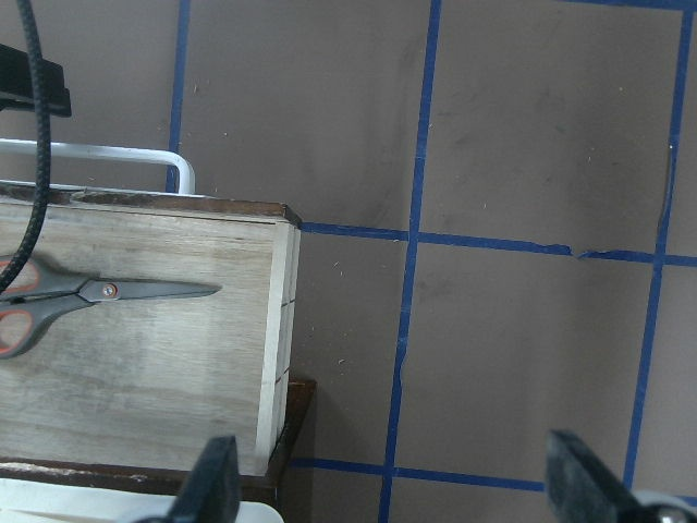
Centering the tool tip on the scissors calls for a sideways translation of 9.8 inches left.
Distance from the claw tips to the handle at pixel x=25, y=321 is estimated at 13.9 inches.
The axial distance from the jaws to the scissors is 8.9 inches.
